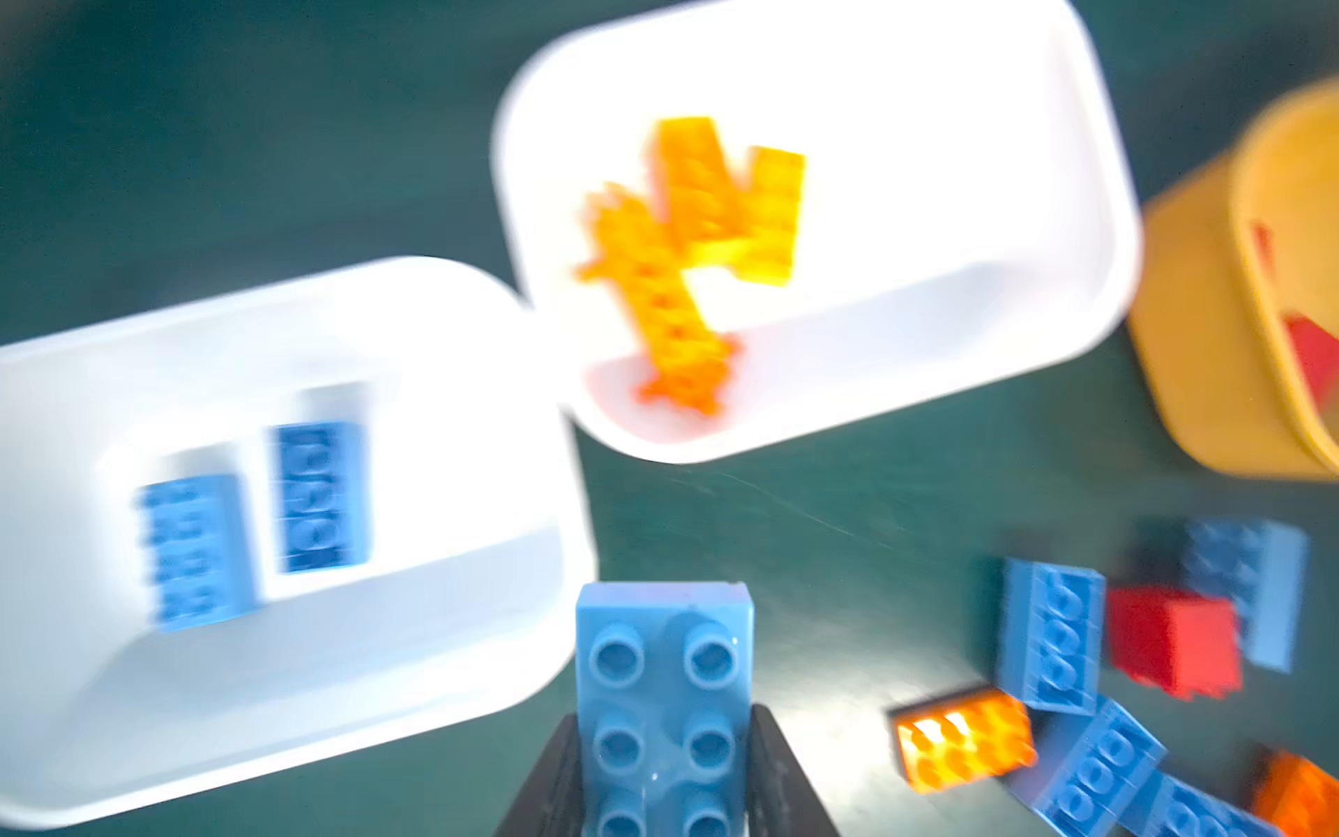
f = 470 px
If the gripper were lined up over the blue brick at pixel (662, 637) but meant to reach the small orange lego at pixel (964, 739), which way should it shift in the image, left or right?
right
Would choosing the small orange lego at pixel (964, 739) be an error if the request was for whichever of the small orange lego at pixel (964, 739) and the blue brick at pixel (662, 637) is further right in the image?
no
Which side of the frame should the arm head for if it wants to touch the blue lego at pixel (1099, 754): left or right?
right
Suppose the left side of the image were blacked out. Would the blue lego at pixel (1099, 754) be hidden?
no
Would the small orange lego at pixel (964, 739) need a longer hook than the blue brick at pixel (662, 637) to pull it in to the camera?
yes
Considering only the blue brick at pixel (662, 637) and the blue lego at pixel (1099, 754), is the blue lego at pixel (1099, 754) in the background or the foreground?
the background
